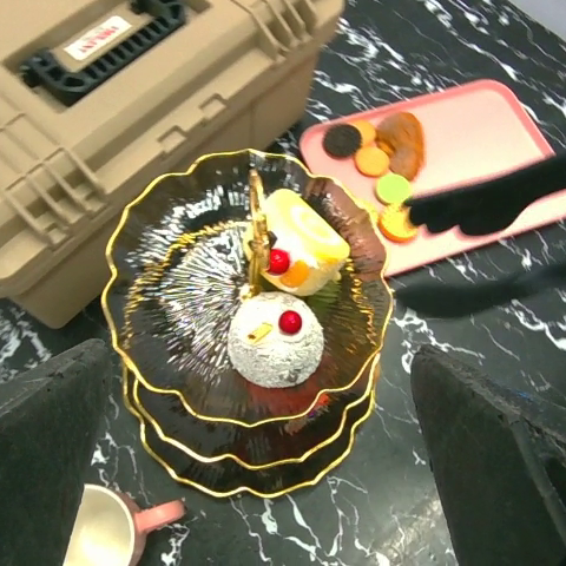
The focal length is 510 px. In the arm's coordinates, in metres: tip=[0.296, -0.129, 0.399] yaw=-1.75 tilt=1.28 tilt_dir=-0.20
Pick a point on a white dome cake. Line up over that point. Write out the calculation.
White dome cake: at (276, 342)
Where the gripper would land: (248, 421)
Offset right in the image ≈ 0.014 m
Offset up in the image ≈ 0.040 m
Image right, in the arm's axes = (cos(yaw), sin(yaw)) = (cos(-1.75), sin(-1.75)) = (-0.178, -0.984)
Image up, in the arm's axes = (-sin(yaw), cos(yaw)) = (0.984, -0.178)
Move = offset right · image right + offset up · image up = 0.014 · (-0.178, -0.984) + 0.040 · (0.984, -0.178) = (0.037, -0.021) m
Target = tip + move = (0.296, -0.129) + (0.037, -0.021) = (0.333, -0.150) m
Distance to move = √(0.037² + (-0.021)²) = 0.043 m
Lined up already (within 0.02 m)? 0.043 ≥ 0.02, so no
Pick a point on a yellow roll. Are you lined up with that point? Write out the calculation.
Yellow roll: at (308, 242)
Where the gripper would land: (248, 421)
Offset right in the image ≈ 0.031 m
Offset up in the image ≈ 0.091 m
Image right, in the arm's axes = (cos(yaw), sin(yaw)) = (cos(-1.75), sin(-1.75)) = (-0.178, -0.984)
Image up, in the arm's axes = (-sin(yaw), cos(yaw)) = (0.984, -0.178)
Move = offset right · image right + offset up · image up = 0.031 · (-0.178, -0.984) + 0.091 · (0.984, -0.178) = (0.084, -0.047) m
Target = tip + move = (0.296, -0.129) + (0.084, -0.047) = (0.380, -0.176) m
Distance to move = √(0.084² + (-0.047)²) = 0.096 m
Lined up (within 0.02 m)? 0.096 ≥ 0.02, so no
